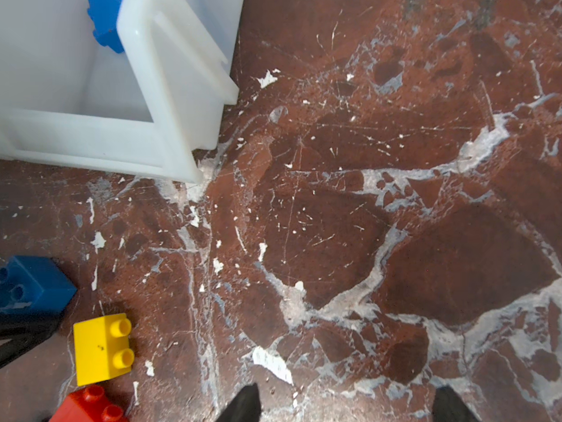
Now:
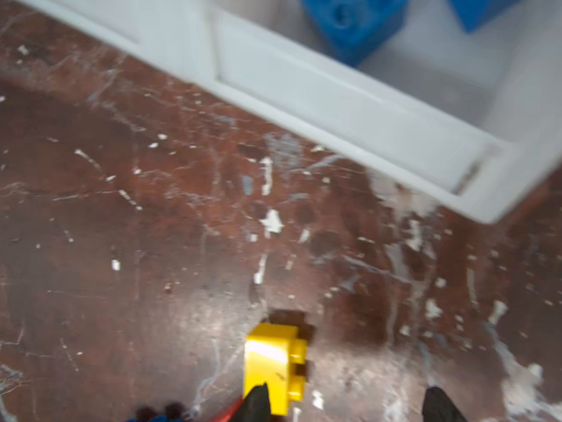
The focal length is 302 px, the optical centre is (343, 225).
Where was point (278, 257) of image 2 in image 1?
[106, 264]
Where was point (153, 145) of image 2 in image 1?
[15, 215]
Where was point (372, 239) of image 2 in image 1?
[167, 229]
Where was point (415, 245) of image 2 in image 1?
[196, 223]
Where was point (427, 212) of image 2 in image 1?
[199, 197]
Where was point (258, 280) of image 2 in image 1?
[94, 287]
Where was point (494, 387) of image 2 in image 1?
[274, 310]
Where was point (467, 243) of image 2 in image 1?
[229, 209]
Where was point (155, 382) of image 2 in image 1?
[27, 398]
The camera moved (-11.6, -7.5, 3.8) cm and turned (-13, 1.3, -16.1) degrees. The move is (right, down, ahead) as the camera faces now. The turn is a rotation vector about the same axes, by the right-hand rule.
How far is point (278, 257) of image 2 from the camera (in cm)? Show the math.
Same point in image 1: (106, 264)
Lens distortion: small
Without the rotation = (106, 264) rotated by (13, -1.3, 16.1) degrees = (98, 125)
Parallax in x = 98 - 278 = -180 px
Pixels from centre = 98 - 343 = -245 px
Depth = (focal length * move right - pixels from centre * move ahead) / parallax = (302 * (-11.6) - (-245) * 3.8) / (-180) = (-3503.2 - (-931)) / (-180) = -2572.2 / (-180) = 14.3 cm
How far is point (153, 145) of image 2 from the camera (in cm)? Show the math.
Same point in image 1: (15, 215)
Lens distortion: small
Without the rotation = (15, 215) rotated by (13, -1.3, 16.1) degrees = (2, 42)
Parallax in x = 2 - 153 = -151 px
Pixels from centre = 2 - 343 = -341 px
Depth = (focal length * move right - pixels from centre * move ahead) / parallax = (302 * (-11.6) - (-341) * 3.8) / (-151) = (-3503.2 - (-1295.8)) / (-151) = -2207.4 / (-151) = 14.6 cm
